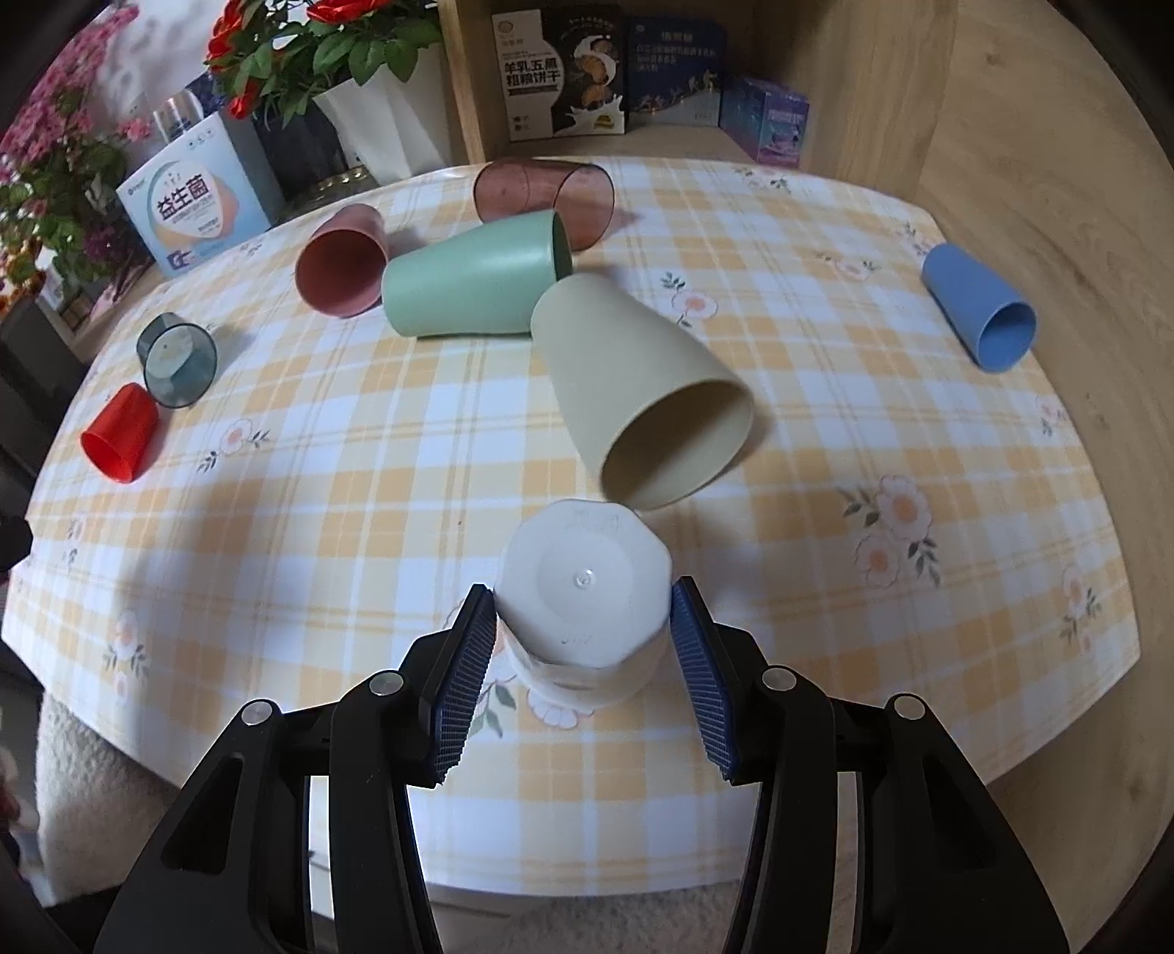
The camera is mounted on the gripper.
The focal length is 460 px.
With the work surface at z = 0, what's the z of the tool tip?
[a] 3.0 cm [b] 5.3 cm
b
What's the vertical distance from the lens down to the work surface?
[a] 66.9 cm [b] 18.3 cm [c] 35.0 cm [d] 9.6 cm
b
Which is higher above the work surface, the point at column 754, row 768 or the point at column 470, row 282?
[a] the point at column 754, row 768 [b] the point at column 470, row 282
a
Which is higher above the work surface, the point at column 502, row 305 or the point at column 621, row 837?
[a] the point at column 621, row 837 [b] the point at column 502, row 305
b
